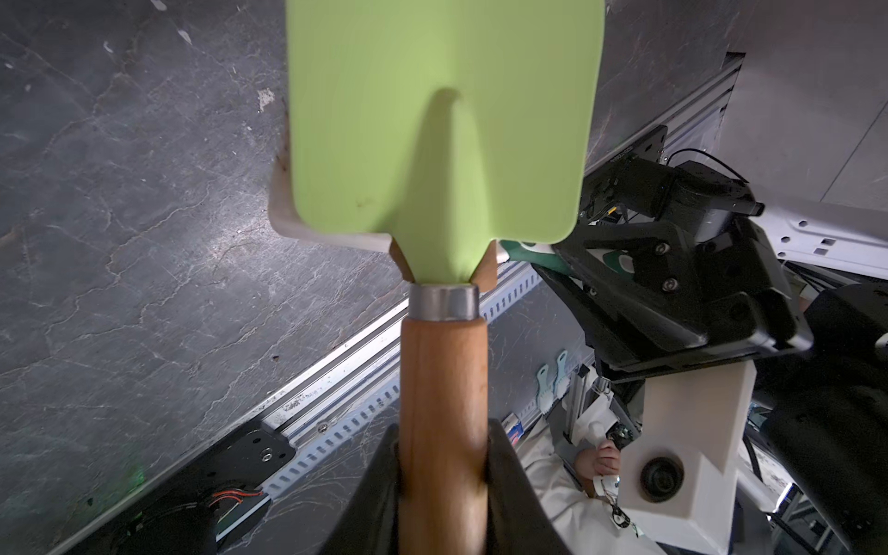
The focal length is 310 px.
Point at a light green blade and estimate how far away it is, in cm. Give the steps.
Position in the image: (442, 95)
Opposite edges: (291, 141), (586, 141)
Span in the image = 586 - 291 = 295 px
Physical span ≈ 7.0 cm
Distance from the camera = focal length × physical span / span in the image = 310 × 7.0 / 295 = 7.4 cm
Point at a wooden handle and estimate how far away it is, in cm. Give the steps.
Position in the image: (442, 447)
Opposite edges: (399, 436), (487, 436)
Span in the image = 487 - 399 = 88 px
Physical span ≈ 2.0 cm
Distance from the camera = focal length × physical span / span in the image = 310 × 2.0 / 88 = 7.0 cm
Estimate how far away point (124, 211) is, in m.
0.17
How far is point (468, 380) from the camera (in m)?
0.07
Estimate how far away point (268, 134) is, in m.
0.19
